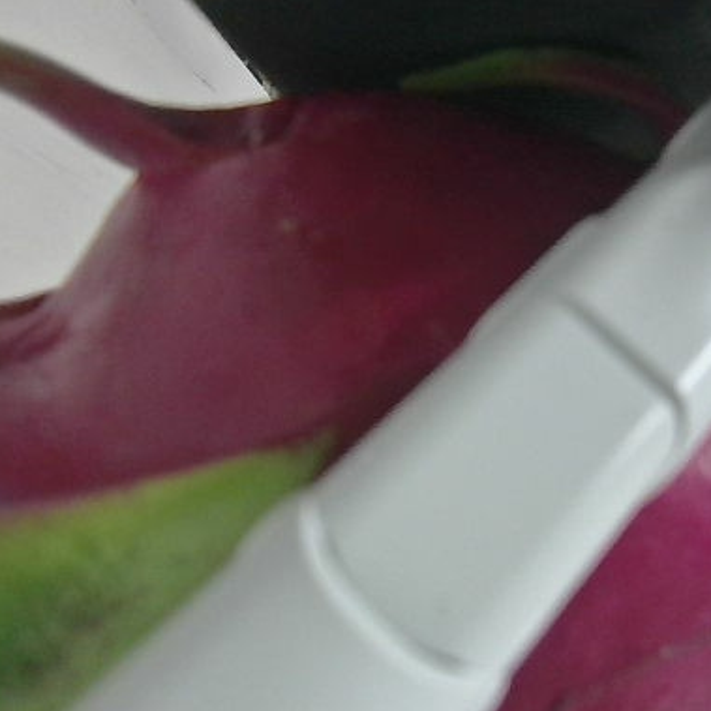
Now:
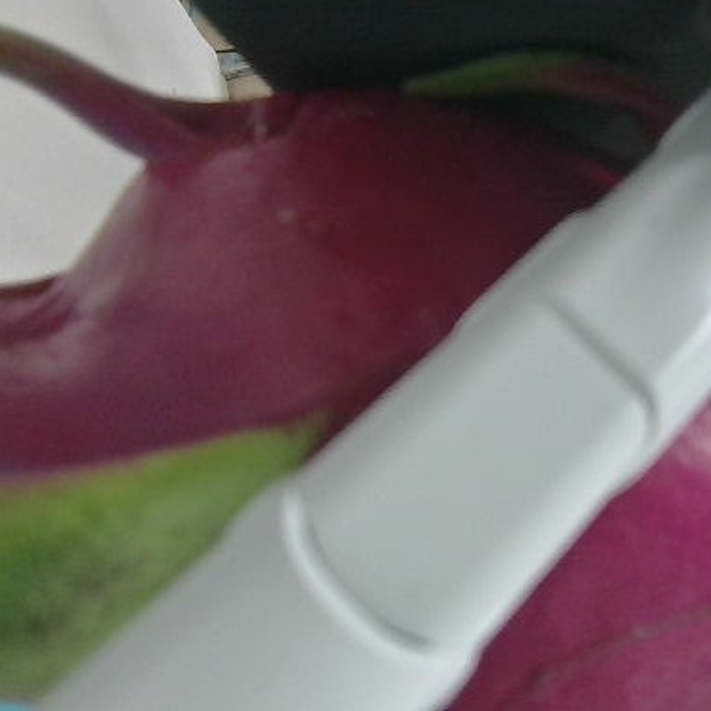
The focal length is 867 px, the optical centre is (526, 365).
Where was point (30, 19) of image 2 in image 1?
hidden
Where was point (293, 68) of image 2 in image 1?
on the gripper
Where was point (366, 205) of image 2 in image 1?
moved
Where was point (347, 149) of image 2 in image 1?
moved
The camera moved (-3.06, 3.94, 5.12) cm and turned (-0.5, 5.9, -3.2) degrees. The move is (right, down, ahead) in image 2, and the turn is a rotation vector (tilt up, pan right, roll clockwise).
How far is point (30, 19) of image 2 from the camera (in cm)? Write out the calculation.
In image 1: hidden, so can't triangulate
Depth ≈ 67.8 cm
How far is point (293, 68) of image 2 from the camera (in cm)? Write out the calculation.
In image 1: it moves with the camera, so can't triangulate
Depth ≈ 10.0 cm
